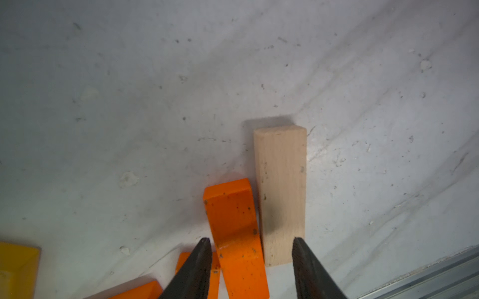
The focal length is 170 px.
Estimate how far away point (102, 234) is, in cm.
10.5
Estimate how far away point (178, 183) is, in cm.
10.5
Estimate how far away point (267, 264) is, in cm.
11.7
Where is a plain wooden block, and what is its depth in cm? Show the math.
Location: (281, 186)
Opposite edges: (258, 197), (306, 194)
Apparent size = √((306 − 258)² + (197 − 194)²) = 48 px
Real size ≈ 3.0 cm
Distance from the camera = focal length × real size / apparent size = 170 × 3.0 / 48 = 10.6 cm
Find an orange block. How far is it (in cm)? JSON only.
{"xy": [233, 220], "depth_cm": 10.3}
